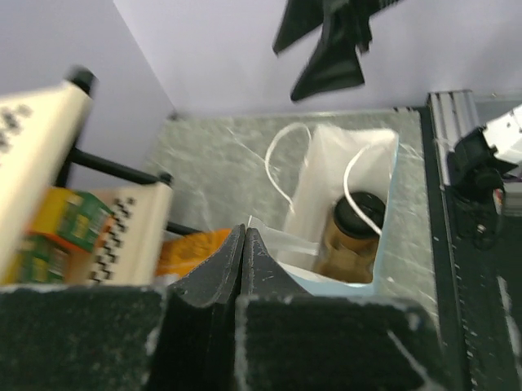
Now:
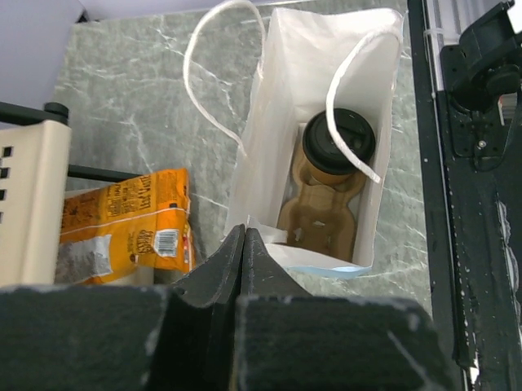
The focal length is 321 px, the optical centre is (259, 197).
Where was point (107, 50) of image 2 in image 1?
[188, 140]
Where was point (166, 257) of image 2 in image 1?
hidden
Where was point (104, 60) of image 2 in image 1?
[185, 147]
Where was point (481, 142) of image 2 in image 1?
[480, 226]
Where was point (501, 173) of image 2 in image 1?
[499, 253]
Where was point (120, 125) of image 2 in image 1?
[191, 194]
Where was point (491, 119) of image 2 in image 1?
[488, 209]
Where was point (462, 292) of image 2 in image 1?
[469, 353]
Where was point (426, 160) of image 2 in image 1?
[436, 238]
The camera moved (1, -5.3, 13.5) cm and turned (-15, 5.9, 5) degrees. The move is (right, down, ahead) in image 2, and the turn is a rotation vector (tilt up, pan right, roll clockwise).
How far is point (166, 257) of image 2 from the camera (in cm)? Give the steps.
In image 1: hidden, so can't triangulate
Estimated depth: about 45.3 cm
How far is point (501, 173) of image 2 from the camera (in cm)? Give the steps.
In image 1: (499, 253)
Lens distortion: small
Corrected for the turn = (499, 253) rotated by (15, -5.9, -5) degrees = (451, 149)
Disparity in x = 451 - 501 = -50 px
Pixels from centre = 451 - 259 = 192 px
Depth = (focal length * move right - pixels from centre * move ahead) / disparity = (321 * 1 - 192 * 13.5) / (-50) = (321 - 2592) / (-50) = -2271 / (-50) = 45.4 cm
